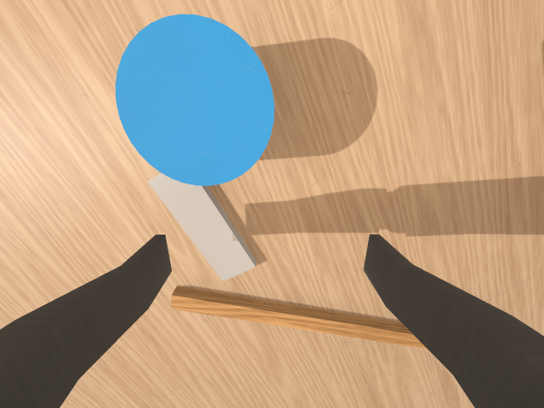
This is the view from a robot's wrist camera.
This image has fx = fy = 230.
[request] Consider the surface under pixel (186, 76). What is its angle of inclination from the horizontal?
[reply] Roughly 0°
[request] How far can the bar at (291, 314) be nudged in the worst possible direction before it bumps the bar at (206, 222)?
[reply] Roughly 1.5 cm
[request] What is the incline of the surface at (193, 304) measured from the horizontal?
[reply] Roughly 0°
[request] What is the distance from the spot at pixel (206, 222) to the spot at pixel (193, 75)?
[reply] Roughly 7.4 cm
